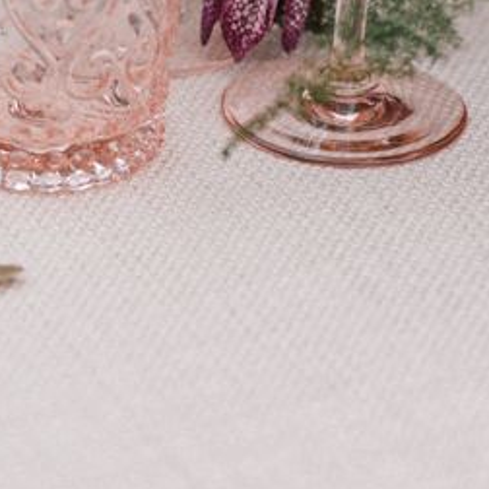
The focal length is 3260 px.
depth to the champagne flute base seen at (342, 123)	92.4 cm.
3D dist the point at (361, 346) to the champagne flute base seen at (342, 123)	10.5 cm.
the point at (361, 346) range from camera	83.2 cm.
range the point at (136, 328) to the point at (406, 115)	13.6 cm.
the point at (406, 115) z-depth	93.2 cm.
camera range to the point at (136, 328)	83.7 cm.
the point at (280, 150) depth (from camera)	91.3 cm.
